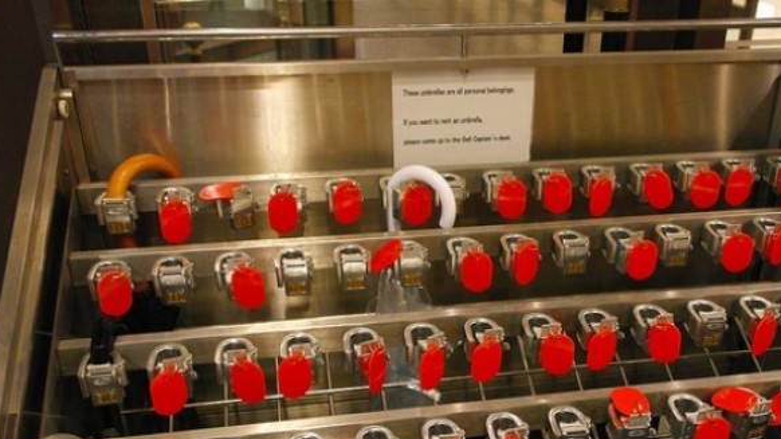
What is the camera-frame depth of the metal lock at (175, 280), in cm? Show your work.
Opposite edges: (172, 255), (172, 305)
Real span across the line of sight: about 7.2 cm
Span in pixels = 305 - 255 = 50 px
Focal length: about 890 px
Distance = focal length * real span / span in pixels = 890 * 7.2 / 50 = 128.2 cm
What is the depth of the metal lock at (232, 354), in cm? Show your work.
Opposite edges: (216, 373), (253, 344)
Real span across the line of sight: about 6.3 cm
Span in pixels = sqrt((253 - 216)^2 + (373 - 344)^2) = 47 px
Distance = focal length * real span / span in pixels = 890 * 6.3 / 47 = 119.3 cm
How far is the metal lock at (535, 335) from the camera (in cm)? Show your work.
Opposite edges: (554, 318), (527, 352)
Real span across the line of sight: about 6.3 cm
Span in pixels = sqrt((554 - 527)^2 + (352 - 318)^2) = 43 px
Distance = focal length * real span / span in pixels = 890 * 6.3 / 43 = 130.4 cm
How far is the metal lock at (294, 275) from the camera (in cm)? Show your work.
Opposite edges: (294, 249), (294, 296)
Real span across the line of sight: about 6.8 cm
Span in pixels = 296 - 249 = 47 px
Distance = focal length * real span / span in pixels = 890 * 6.8 / 47 = 128.8 cm
